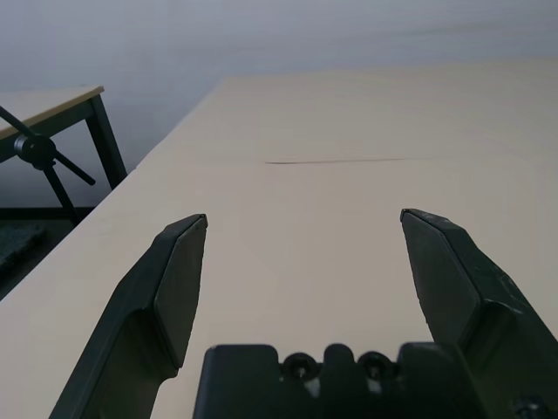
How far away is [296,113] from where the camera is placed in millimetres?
622

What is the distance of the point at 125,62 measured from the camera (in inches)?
50.54

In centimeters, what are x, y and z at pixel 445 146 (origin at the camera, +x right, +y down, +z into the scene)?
(21.9, -8.5, 45.1)

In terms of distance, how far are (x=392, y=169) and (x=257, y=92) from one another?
18.69 inches

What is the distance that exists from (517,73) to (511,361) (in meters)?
0.89

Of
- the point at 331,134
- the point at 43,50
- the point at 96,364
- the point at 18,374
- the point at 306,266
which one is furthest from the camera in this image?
the point at 43,50

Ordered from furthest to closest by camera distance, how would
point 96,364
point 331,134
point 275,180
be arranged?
1. point 331,134
2. point 275,180
3. point 96,364

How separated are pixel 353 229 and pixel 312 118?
0.33 metres

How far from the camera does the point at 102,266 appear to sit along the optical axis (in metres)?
0.29

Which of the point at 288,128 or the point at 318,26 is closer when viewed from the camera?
the point at 288,128

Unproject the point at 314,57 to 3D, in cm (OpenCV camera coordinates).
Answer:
(11.1, -47.5, 106.3)

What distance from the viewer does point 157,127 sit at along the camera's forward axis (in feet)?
4.68

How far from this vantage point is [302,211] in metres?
0.34

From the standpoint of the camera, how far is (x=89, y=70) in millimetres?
1338

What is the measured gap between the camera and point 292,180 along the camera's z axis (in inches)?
15.79

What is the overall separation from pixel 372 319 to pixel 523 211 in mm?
200

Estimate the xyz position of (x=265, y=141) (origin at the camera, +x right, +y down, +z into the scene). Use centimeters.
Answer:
(-1.9, -10.2, 51.1)

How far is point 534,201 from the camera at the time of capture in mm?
327

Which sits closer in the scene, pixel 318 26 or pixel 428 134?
pixel 428 134

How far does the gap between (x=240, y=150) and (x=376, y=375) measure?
1.474ft

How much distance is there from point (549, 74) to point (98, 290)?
908 mm

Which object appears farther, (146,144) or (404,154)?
(146,144)

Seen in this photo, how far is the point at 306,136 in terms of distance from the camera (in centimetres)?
51.7
